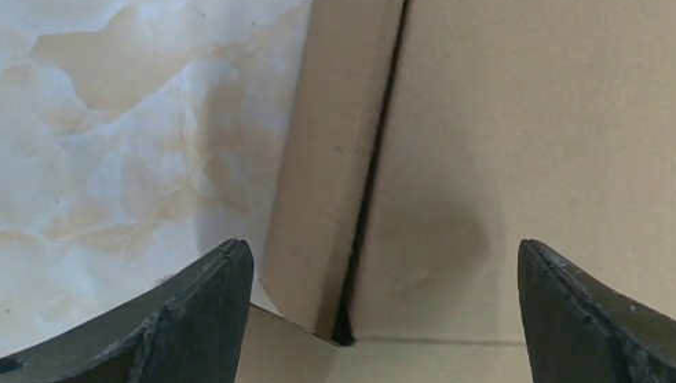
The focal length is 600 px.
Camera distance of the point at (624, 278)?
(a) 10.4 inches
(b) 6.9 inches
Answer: (b) 6.9 inches
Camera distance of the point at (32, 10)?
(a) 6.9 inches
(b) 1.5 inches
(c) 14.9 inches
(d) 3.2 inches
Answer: (a) 6.9 inches
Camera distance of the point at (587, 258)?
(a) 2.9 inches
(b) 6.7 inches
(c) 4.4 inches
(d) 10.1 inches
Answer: (b) 6.7 inches
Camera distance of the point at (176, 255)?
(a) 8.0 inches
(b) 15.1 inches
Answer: (a) 8.0 inches
